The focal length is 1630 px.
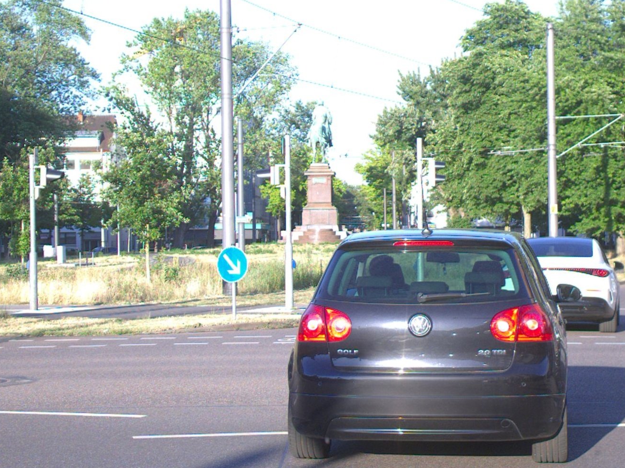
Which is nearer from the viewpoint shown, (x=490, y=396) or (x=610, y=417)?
(x=490, y=396)

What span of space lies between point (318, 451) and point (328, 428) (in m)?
0.31

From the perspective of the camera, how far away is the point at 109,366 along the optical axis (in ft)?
58.9

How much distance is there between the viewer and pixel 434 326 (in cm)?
931

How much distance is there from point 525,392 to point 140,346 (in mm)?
13017

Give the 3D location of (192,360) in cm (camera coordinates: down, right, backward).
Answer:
(143, -137, -1864)

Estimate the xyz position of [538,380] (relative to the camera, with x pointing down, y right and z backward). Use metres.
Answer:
(0.82, 1.28, -9.25)

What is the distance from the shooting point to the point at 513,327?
9.40 meters

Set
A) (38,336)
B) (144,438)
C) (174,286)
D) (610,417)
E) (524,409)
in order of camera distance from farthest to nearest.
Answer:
(174,286) > (38,336) > (610,417) > (144,438) > (524,409)

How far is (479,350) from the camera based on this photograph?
30.3 ft

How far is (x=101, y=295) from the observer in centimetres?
3694

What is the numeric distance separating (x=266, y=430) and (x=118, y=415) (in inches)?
64.7

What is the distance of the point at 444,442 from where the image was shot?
30.2 feet

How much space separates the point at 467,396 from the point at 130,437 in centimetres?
337

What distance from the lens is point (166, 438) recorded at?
11.7 meters

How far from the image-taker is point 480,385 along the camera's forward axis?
924 centimetres

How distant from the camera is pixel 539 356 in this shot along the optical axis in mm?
9171

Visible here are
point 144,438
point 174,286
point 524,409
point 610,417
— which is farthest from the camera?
point 174,286

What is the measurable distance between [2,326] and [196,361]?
9.89 metres

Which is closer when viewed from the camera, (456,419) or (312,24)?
(456,419)

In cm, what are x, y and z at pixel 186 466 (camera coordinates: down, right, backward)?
(145, -79, -1022)

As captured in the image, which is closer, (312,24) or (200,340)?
(200,340)

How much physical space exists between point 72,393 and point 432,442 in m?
6.49
